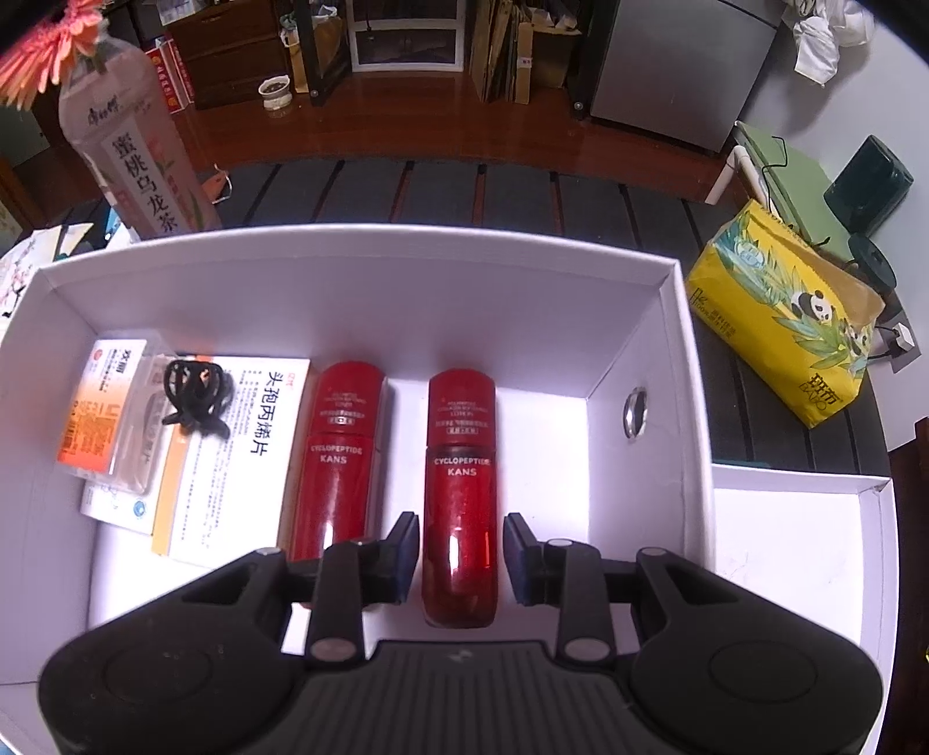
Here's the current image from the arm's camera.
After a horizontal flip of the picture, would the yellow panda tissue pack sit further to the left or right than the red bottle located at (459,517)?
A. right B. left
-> B
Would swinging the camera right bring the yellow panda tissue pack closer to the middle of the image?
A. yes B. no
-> A
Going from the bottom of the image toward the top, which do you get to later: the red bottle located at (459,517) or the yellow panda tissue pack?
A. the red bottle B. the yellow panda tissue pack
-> B
